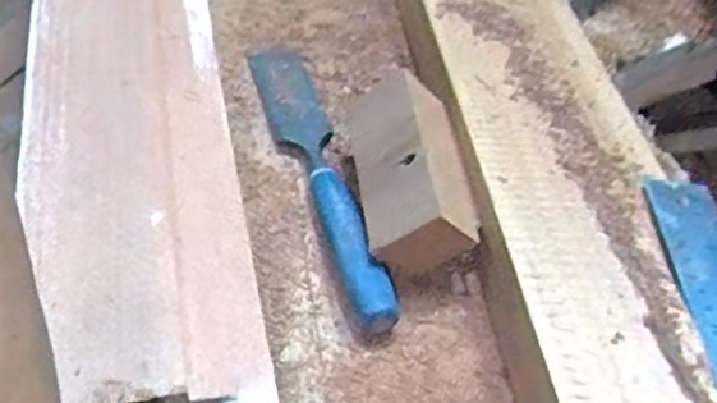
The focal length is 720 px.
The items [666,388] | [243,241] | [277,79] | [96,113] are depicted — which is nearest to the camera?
[666,388]

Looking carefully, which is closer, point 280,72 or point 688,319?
point 688,319

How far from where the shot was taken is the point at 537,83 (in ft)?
1.428

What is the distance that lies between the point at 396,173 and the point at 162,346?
0.151 meters

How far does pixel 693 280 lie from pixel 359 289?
161 millimetres

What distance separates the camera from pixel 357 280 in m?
0.374

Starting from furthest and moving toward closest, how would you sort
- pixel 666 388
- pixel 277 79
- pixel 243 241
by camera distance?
pixel 277 79 > pixel 243 241 > pixel 666 388

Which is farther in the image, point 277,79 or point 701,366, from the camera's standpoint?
point 277,79

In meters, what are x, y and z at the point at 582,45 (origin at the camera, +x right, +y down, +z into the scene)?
(0.147, -0.103, 0.482)

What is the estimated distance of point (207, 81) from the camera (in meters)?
0.426

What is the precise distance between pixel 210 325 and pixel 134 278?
0.042 meters

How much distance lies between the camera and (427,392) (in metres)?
0.359

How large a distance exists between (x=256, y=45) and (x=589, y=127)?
249 millimetres

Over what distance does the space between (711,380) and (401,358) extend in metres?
0.139

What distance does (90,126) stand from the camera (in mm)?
386

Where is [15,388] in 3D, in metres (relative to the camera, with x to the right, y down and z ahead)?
(-0.093, 0.051, 0.193)

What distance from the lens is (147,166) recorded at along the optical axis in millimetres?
375

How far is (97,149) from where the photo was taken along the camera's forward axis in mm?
377

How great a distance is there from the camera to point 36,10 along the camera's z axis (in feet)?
1.472

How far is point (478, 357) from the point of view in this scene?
373 mm

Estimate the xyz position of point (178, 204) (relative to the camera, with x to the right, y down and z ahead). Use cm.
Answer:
(-9.2, 0.1, 36.4)

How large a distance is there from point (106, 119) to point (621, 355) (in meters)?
0.286
